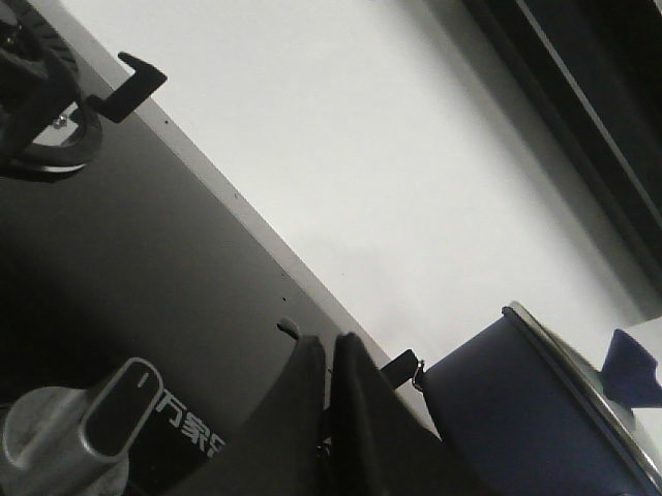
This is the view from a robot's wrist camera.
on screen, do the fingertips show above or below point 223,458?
Above.
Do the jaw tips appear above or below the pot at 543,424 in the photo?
Above.
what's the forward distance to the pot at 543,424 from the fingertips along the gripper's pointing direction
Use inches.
6in.
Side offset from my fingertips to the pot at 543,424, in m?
0.12m to the right.
